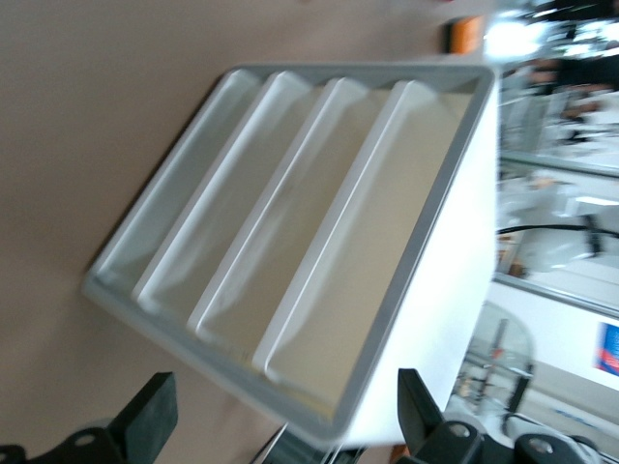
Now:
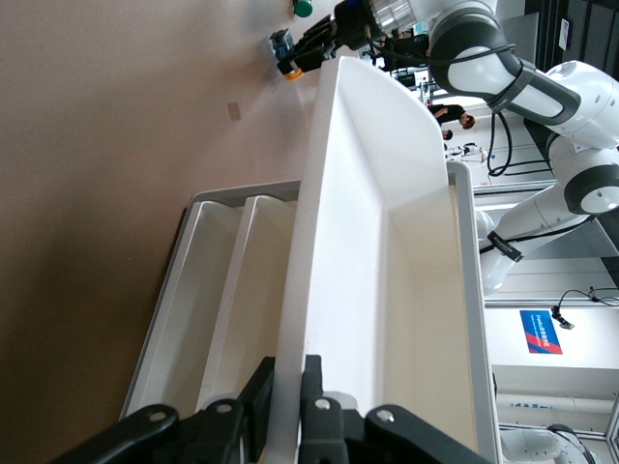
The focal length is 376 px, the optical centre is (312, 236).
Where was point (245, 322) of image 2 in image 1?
[233, 184]
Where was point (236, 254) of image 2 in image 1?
[243, 120]
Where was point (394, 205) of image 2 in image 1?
[407, 105]
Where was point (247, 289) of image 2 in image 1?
[244, 156]
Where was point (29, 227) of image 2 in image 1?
[55, 33]
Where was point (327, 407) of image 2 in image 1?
on the gripper
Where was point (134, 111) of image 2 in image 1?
out of view
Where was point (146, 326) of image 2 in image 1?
[155, 166]
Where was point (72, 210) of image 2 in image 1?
[100, 32]
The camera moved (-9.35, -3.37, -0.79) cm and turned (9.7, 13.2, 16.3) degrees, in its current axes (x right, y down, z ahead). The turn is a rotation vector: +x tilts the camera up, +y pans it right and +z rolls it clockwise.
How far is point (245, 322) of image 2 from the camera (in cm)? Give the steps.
Same point in image 1: (233, 184)
Lens distortion: small
Corrected for the turn = (233, 184) rotated by (-9.7, -13.2, -16.3) degrees = (134, 285)
Parallax in x = 134 - 245 = -111 px
Pixels from centre = 134 - 312 = -178 px
Depth = (focal length × move right - pixels from centre × move ahead) / parallax = (376 × (-9.35) - (-178) × (-0.79)) / (-111) = (-3515.6 - 140.62) / (-111) = -3656.22 / (-111) = 32.9 cm
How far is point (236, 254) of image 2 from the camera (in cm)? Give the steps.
Same point in image 1: (243, 120)
Lens distortion: small
Corrected for the turn = (243, 120) rotated by (-9.7, -13.2, -16.3) degrees = (130, 217)
Parallax in x = 130 - 236 = -106 px
Pixels from centre = 130 - 312 = -182 px
Depth = (focal length × move right - pixels from centre × move ahead) / parallax = (376 × (-9.35) - (-182) × (-0.79)) / (-106) = (-3515.6 - 143.78) / (-106) = -3659.38 / (-106) = 34.5 cm
